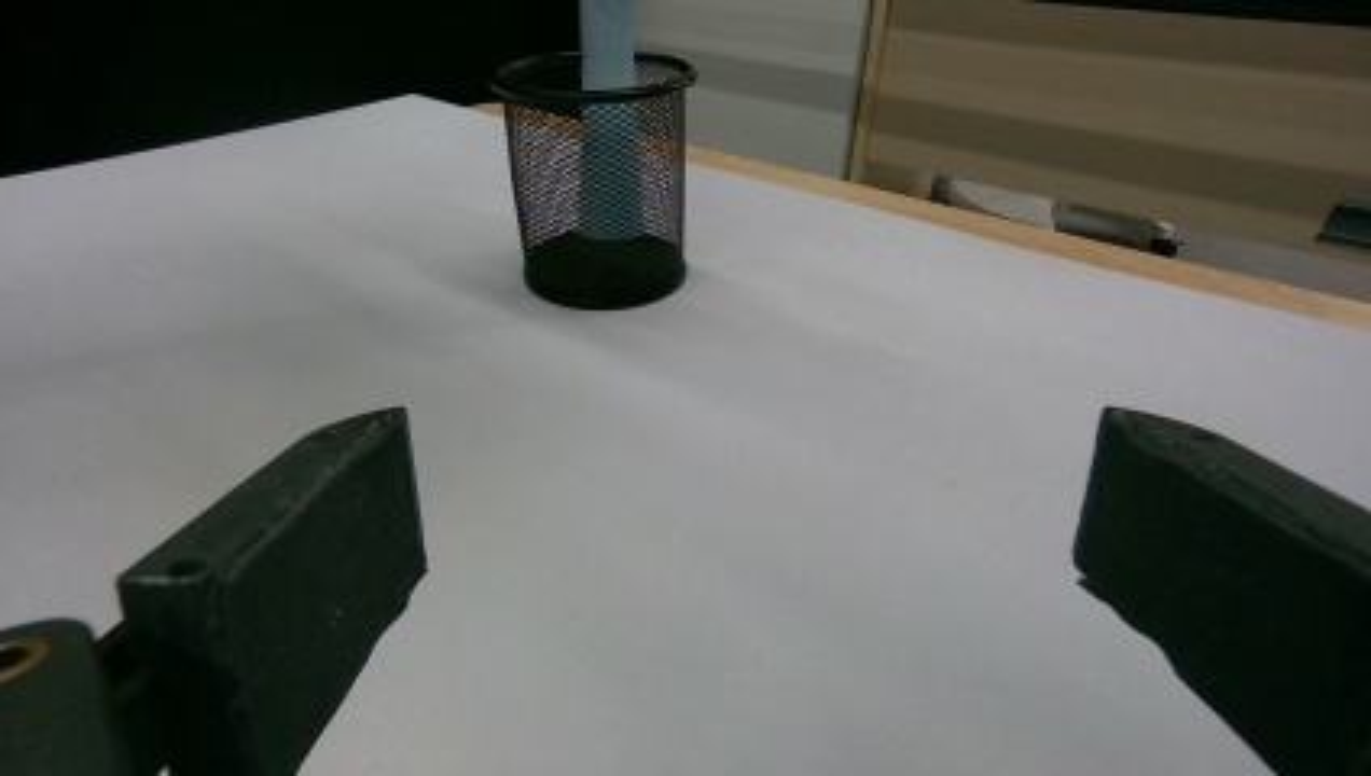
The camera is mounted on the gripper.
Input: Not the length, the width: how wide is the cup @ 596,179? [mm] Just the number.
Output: 76
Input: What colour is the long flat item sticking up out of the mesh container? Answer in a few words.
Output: Light blue
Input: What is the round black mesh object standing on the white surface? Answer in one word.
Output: Holder
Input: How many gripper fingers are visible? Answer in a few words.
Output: Two gripper fingers
